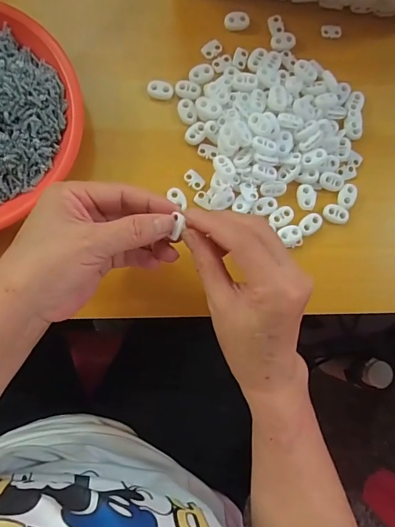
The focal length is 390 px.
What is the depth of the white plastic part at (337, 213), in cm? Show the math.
Opposite edges: (322, 214), (349, 214)
Physical span ≈ 2.4 cm
Apparent span = 349 − 322 = 27 px
Distance from the camera = focal length × physical span / apparent span = 390 × 2.4 / 27 = 34.7 cm
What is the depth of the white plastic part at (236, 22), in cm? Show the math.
Opposite edges: (223, 21), (249, 21)
Physical span ≈ 2.3 cm
Apparent span = 249 − 223 = 26 px
Distance from the camera = focal length × physical span / apparent span = 390 × 2.3 / 26 = 34.5 cm
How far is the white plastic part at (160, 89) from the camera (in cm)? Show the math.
Opposite edges: (146, 90), (173, 90)
Physical span ≈ 2.4 cm
Apparent span = 173 − 146 = 27 px
Distance from the camera = focal length × physical span / apparent span = 390 × 2.4 / 27 = 34.7 cm
